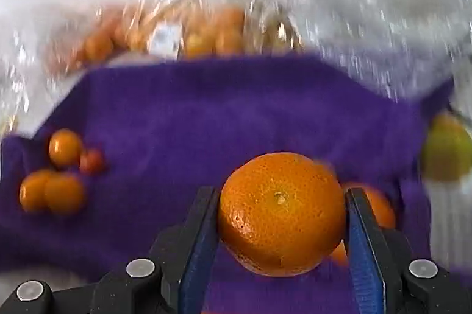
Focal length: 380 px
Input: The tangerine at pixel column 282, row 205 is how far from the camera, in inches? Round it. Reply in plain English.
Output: Approximately 4 in.
